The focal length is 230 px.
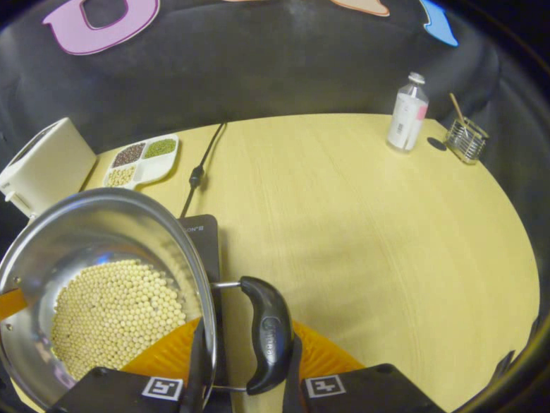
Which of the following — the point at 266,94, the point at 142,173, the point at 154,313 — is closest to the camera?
the point at 154,313

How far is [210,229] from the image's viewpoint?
22.6 centimetres

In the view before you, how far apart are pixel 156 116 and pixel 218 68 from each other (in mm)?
184

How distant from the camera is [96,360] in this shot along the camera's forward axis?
11.3 cm

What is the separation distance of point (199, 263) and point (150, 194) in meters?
0.27

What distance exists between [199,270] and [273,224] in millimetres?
178

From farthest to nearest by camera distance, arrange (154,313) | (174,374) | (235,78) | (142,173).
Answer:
1. (235,78)
2. (142,173)
3. (154,313)
4. (174,374)

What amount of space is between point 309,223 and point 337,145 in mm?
212

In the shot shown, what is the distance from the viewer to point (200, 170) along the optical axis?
32.8 cm

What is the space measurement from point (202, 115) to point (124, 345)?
0.50 m

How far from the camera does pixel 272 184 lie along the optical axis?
0.35 m

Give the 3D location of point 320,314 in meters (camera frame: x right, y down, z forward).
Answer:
(0.053, 0.129, 0.214)

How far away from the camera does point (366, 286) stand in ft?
0.77

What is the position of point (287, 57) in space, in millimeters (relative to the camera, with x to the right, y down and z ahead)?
(41, -349, 370)

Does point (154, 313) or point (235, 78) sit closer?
point (154, 313)

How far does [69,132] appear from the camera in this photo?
0.974 feet

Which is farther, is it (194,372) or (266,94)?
(266,94)

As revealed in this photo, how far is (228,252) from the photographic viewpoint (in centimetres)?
26.9

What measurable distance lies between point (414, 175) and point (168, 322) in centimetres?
44.6

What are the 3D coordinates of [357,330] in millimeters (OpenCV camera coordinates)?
(96, 146, 198)

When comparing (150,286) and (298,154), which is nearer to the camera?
(150,286)

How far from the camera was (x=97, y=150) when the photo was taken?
42.5 cm

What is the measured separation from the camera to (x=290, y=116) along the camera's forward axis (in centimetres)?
50.0
